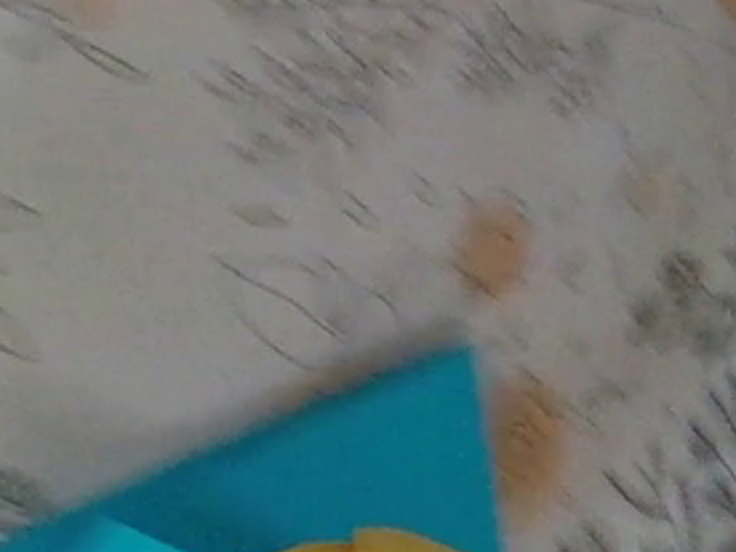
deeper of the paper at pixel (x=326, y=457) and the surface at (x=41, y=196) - The paper at pixel (x=326, y=457).
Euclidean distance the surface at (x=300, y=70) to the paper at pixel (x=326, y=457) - 59 mm.
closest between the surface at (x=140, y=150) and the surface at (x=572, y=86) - The surface at (x=140, y=150).
